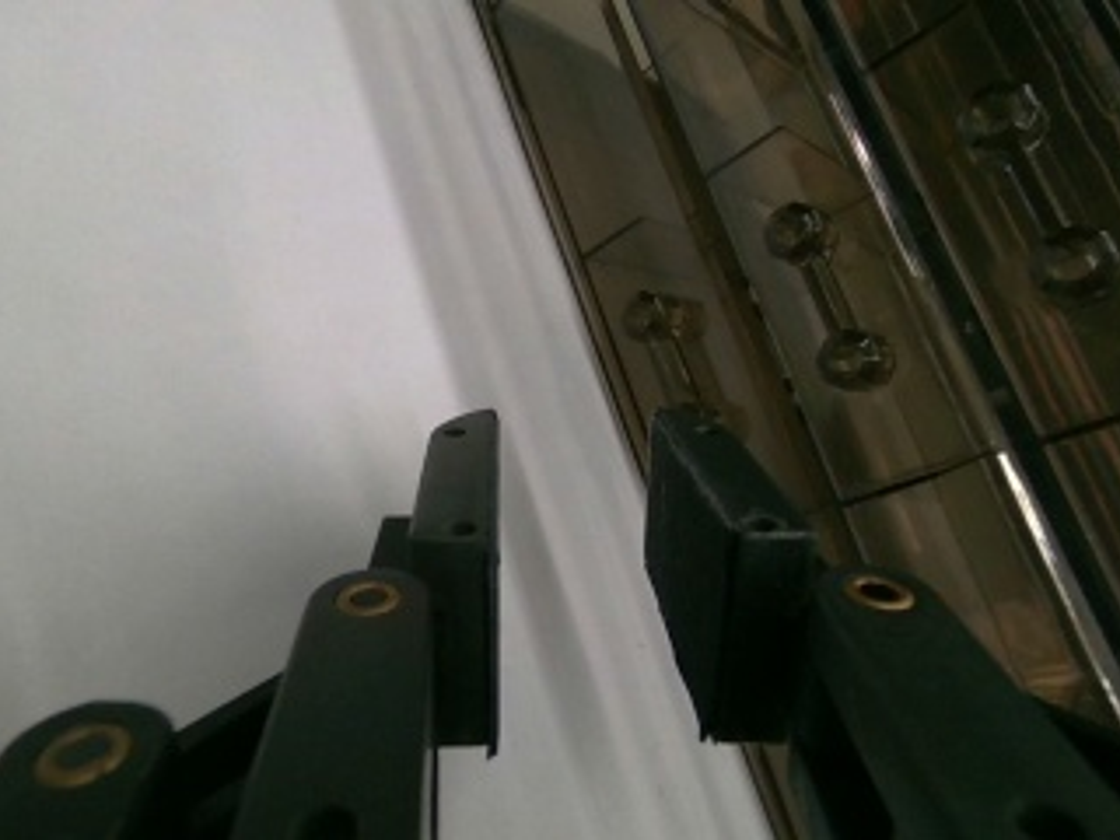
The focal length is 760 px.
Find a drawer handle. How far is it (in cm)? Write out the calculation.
Location: (852, 358)
Edge pixels: (781, 208), (869, 387)
Apparent span = sqrt((869 - 781)^2 + (387 - 208)^2) = 199 px
Physical span ≈ 3.5 cm
Distance = focal length * physical span / apparent span = 760 * 3.5 / 199 = 13.4 cm
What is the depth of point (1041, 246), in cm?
11.2
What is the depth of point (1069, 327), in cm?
11.6
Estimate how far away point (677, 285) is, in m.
0.160
